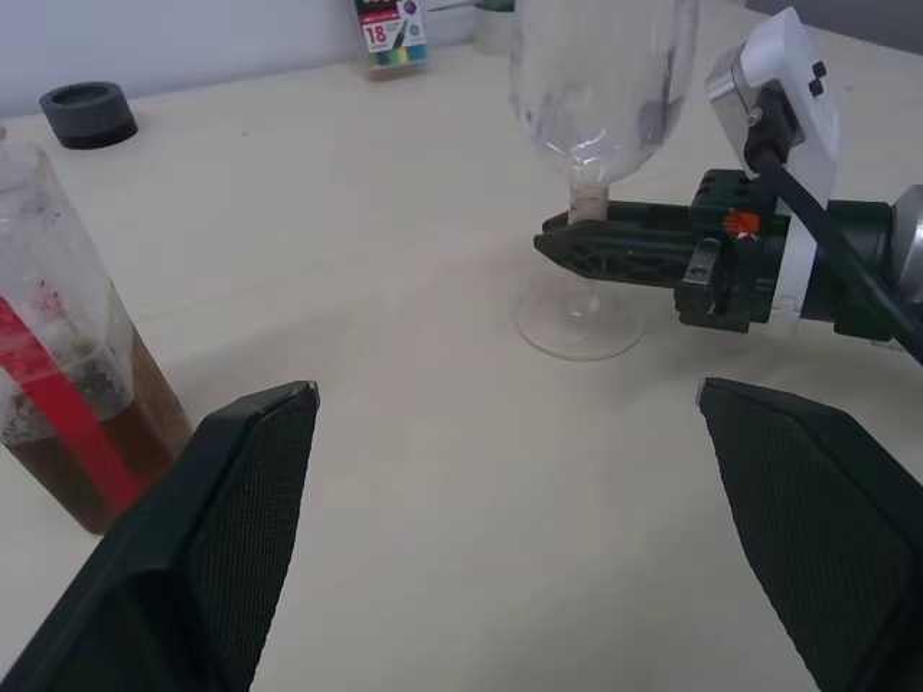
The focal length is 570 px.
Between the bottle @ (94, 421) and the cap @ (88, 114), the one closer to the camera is the bottle.
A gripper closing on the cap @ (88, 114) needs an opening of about 6 centimetres.
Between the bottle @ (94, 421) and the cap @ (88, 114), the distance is 39 centimetres.
